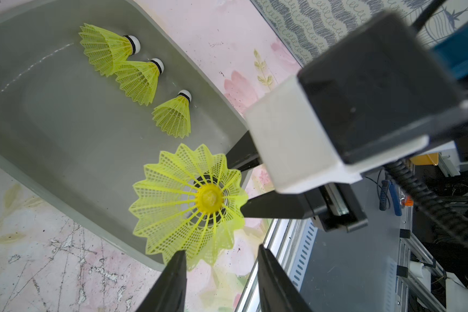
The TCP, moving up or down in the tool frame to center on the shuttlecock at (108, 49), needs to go 0.10 m up.
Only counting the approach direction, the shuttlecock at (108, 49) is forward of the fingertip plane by 0.24 m.
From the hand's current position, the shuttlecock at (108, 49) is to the left.
